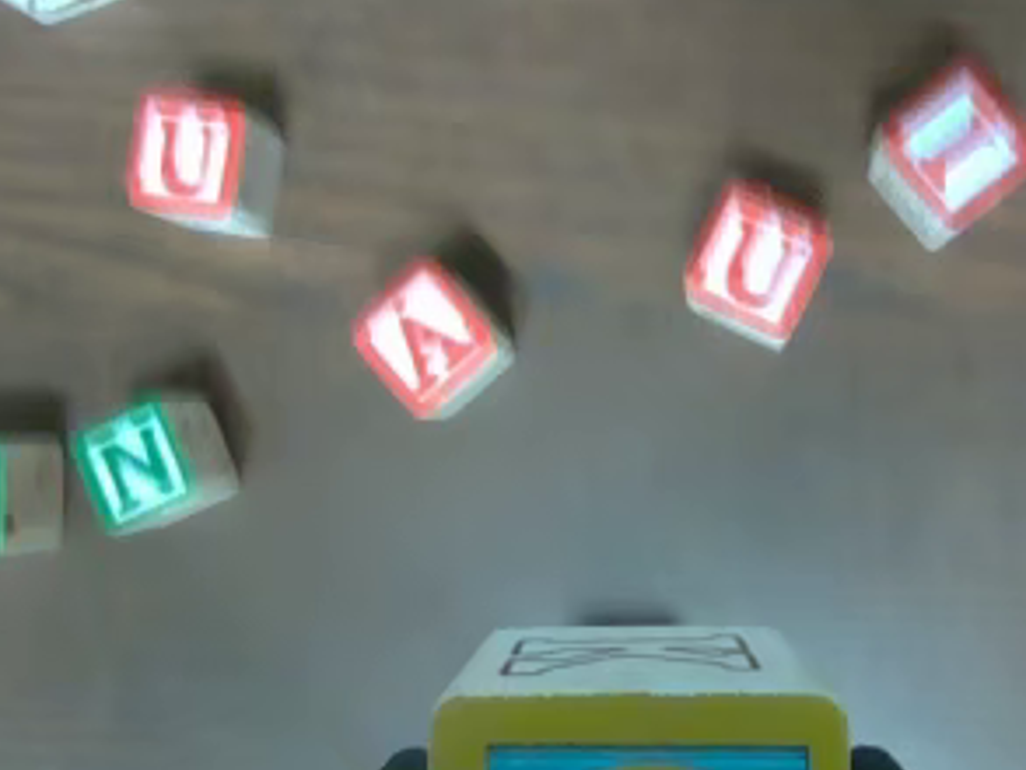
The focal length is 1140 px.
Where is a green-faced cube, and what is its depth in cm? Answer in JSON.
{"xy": [155, 453], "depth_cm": 31.2}
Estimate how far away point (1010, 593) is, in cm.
31.8
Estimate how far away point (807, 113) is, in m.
0.33
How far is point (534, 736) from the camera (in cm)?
7.6
